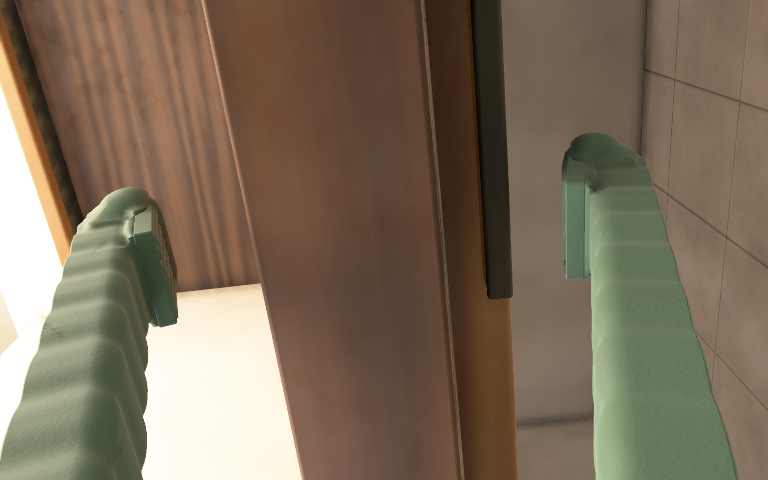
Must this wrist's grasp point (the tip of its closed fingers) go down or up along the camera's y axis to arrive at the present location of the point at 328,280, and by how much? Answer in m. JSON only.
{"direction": "down", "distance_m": 0.023}

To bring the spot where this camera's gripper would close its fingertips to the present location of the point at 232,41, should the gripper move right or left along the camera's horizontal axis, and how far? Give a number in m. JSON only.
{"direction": "left", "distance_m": 0.035}

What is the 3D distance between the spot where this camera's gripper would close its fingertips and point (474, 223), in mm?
77

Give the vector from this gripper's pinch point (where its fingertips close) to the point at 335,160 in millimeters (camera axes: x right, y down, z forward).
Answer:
(-7, -14, -44)

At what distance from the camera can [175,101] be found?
1137mm

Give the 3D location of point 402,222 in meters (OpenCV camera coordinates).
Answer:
(0.006, -0.005, 0.195)

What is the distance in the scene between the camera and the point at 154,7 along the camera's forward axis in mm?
1077

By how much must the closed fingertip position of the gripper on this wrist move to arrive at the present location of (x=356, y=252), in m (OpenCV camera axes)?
(-0.002, 0.014, -0.033)

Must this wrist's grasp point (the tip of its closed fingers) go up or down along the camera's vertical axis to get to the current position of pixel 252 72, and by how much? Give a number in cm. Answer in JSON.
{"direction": "up", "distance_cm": 3.8}

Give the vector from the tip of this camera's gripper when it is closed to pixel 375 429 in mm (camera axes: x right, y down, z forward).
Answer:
(4, 77, -6)

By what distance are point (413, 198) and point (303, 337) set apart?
6.2 centimetres

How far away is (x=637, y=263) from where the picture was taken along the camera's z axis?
14.0cm

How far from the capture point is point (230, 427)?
2.834 ft

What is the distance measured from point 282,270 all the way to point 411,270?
0.041m

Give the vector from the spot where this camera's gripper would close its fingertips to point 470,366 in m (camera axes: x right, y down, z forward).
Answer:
(0.051, 0.074, 0.089)

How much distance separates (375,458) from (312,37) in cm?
14.8

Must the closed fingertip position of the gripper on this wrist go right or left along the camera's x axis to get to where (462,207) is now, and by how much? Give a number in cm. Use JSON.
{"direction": "right", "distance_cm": 4.3}

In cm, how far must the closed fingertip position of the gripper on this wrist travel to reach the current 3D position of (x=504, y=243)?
5.2

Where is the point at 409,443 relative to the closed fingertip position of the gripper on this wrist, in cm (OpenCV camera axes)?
(1.6, 8.3, -0.5)

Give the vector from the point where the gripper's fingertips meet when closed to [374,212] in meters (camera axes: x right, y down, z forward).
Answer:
(0.004, 0.002, -0.039)
